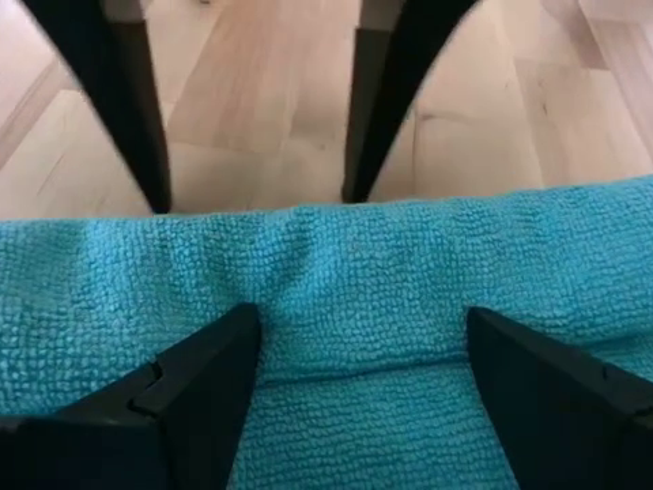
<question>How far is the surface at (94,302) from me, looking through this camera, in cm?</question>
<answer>10.0 centimetres, roughly.</answer>
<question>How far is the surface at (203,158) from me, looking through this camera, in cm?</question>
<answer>Depth: 14.9 centimetres.</answer>
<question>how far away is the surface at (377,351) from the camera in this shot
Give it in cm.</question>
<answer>Maybe 10.1 centimetres.</answer>
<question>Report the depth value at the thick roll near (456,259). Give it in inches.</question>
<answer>Roughly 4.3 inches.</answer>
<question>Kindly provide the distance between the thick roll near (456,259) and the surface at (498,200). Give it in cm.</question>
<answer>roughly 2.5 centimetres</answer>
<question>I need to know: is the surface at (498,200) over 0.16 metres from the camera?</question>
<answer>No</answer>
